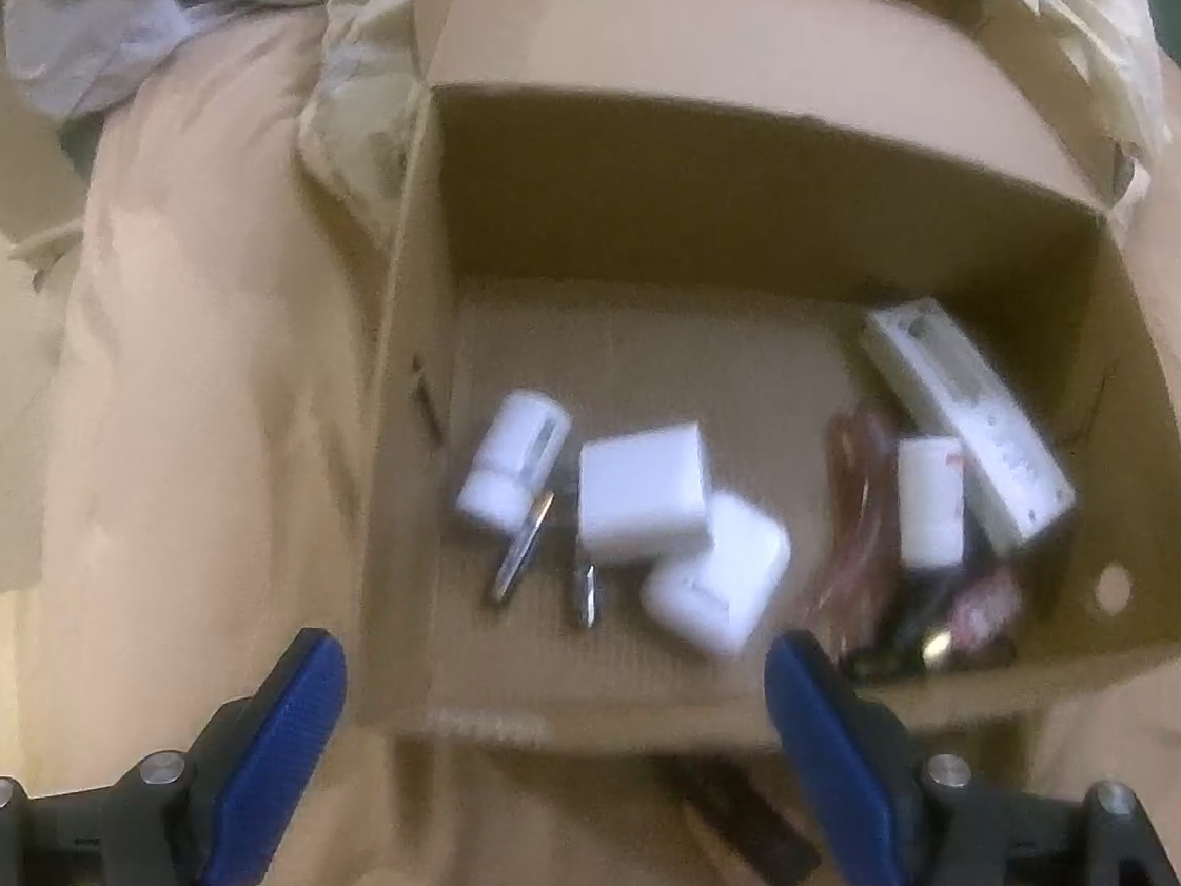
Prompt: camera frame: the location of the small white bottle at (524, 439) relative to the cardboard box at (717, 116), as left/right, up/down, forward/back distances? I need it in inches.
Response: left 2 in / down 4 in / forward 2 in

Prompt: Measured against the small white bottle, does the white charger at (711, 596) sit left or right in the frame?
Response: right

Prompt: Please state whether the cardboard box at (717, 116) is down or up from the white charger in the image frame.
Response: up

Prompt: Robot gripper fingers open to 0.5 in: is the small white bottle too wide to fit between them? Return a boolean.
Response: true

